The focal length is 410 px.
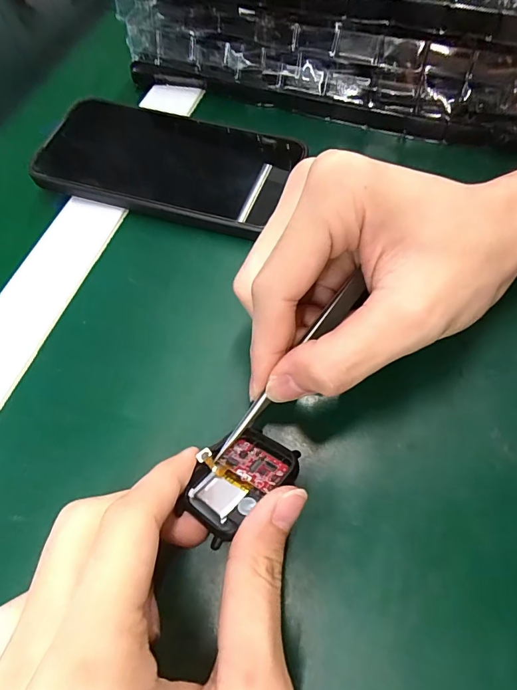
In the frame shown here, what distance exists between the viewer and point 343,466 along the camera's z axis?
18.5cm

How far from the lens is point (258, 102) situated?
290 millimetres

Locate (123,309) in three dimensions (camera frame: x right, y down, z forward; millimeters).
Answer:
(-74, -19, 224)

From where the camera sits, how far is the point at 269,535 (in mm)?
141

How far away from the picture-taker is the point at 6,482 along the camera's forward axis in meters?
0.19

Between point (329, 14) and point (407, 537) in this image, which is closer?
point (407, 537)

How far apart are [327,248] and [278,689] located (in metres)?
0.14

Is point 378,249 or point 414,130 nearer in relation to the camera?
point 378,249

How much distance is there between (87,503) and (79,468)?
49 millimetres

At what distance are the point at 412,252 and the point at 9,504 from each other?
19.9 centimetres

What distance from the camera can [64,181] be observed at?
0.25 m

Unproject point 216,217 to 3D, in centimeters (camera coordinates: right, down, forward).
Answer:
(-2.4, -7.3, 23.3)

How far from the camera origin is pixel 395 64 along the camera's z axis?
9.34 inches

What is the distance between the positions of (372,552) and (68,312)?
0.623 feet

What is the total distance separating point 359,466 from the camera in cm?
18.4

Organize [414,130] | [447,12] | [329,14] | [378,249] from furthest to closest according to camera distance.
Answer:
[414,130]
[329,14]
[447,12]
[378,249]

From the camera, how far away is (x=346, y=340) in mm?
149

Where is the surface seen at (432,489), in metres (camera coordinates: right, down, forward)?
(0.075, 0.062, 0.176)

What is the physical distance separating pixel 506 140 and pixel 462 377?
163 millimetres

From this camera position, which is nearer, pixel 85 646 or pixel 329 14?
pixel 85 646

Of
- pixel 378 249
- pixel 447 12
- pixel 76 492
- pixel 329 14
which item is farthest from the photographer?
pixel 329 14

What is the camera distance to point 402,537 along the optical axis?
169 millimetres
